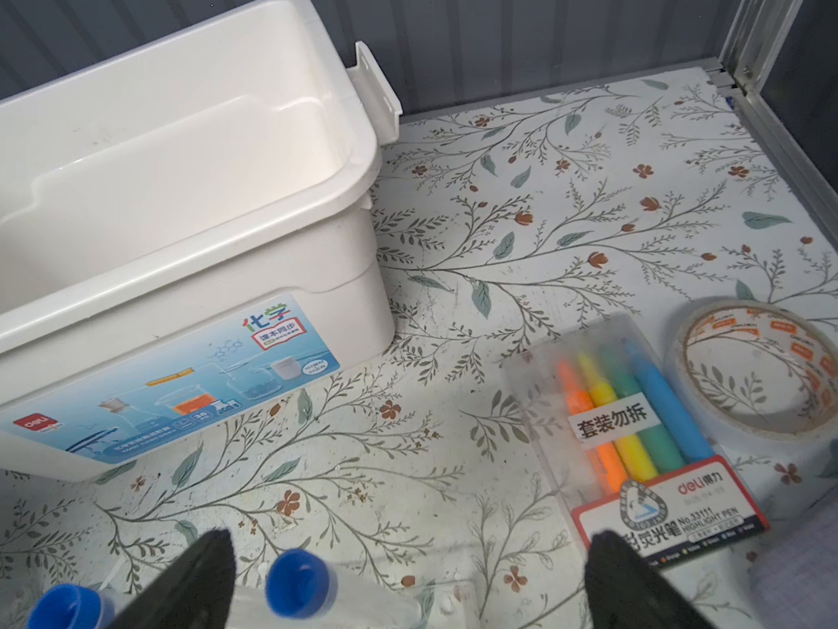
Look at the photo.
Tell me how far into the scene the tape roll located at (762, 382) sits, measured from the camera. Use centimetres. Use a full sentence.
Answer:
Measured from the camera, the tape roll located at (762, 382) is 27.6 cm away.
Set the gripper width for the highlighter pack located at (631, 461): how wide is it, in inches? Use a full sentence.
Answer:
For the highlighter pack located at (631, 461), the width is 3.5 in.
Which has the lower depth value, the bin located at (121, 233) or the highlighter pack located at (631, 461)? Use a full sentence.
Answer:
Between the highlighter pack located at (631, 461) and the bin located at (121, 233), the nearer to the camera turns out to be the highlighter pack.
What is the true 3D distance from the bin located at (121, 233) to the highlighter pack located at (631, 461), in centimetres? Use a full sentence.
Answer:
The bin located at (121, 233) and the highlighter pack located at (631, 461) are 44.4 cm apart.
